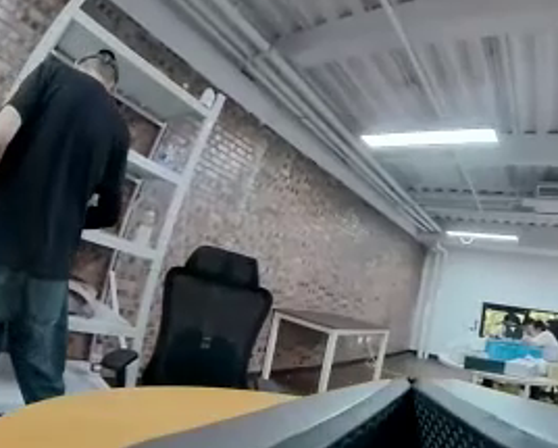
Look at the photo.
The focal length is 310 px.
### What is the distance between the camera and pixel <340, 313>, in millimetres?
Approximately 3976 millimetres.

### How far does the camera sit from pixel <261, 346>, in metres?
It's about 3.079 metres away.

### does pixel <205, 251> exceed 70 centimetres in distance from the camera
yes

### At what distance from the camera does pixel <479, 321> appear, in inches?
Looks like 168.2 inches.

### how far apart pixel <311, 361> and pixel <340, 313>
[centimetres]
About 72.2 centimetres apart.

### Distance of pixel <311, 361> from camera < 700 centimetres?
yes

